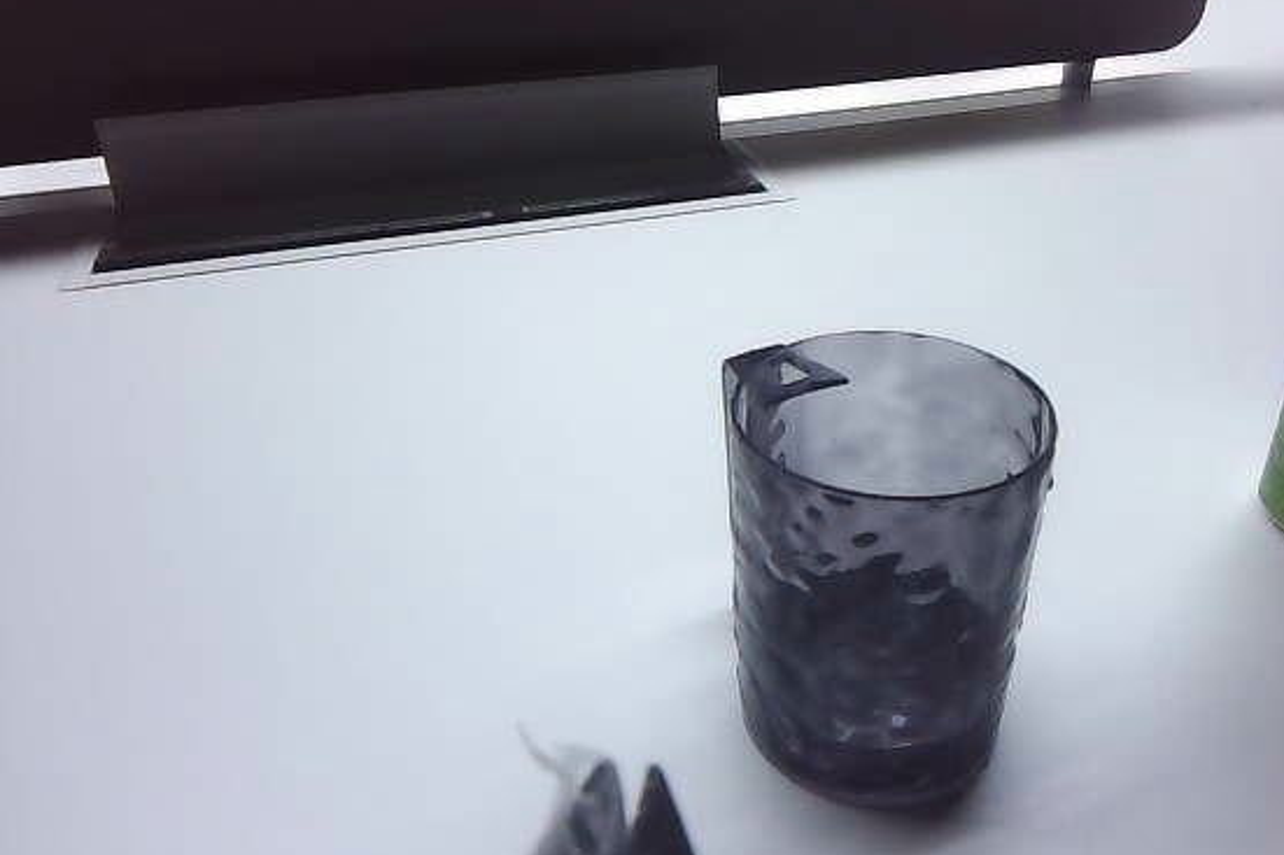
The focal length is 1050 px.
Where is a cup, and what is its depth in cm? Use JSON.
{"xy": [889, 453], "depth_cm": 29.5}
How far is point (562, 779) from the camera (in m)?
0.277
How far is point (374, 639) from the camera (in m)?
0.321
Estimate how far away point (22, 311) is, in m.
0.516
